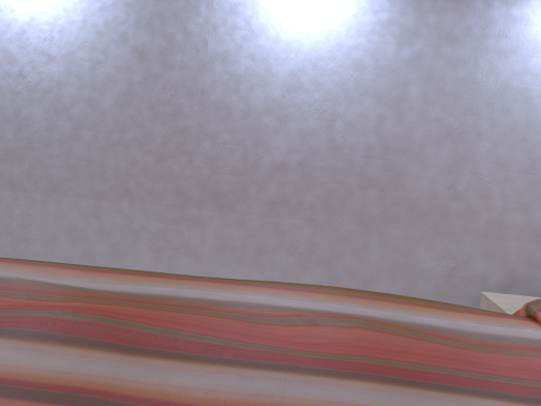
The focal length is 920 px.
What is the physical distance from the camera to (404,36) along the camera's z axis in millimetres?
3148

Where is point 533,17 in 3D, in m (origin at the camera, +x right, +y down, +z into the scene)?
(0.89, -0.63, 3.15)

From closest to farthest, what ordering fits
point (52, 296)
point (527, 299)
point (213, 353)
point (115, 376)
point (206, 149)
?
point (115, 376), point (213, 353), point (52, 296), point (527, 299), point (206, 149)

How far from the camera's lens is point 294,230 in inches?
126

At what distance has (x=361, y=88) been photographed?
3.16 m

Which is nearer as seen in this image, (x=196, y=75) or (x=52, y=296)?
(x=52, y=296)

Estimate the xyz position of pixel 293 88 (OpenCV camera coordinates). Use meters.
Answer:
(0.08, -0.39, 3.16)

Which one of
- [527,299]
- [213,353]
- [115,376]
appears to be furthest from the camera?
[527,299]

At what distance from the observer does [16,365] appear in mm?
1151

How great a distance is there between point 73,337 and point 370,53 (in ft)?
6.85

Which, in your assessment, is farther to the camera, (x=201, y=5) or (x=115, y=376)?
(x=201, y=5)

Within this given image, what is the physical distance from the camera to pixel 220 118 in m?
3.17

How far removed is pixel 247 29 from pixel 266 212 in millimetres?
635

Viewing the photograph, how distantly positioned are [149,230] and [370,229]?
773 millimetres

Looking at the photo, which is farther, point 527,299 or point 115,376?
point 527,299

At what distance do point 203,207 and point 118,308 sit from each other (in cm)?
169

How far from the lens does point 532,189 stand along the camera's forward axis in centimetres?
321

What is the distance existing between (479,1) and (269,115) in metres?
0.81

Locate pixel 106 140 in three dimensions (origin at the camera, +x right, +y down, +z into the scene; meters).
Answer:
(-0.57, -0.22, 3.17)

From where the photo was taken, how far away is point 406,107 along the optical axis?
10.4 feet

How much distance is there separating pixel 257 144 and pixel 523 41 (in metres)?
0.97

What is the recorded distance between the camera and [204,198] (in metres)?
3.19

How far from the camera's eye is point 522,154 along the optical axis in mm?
3192
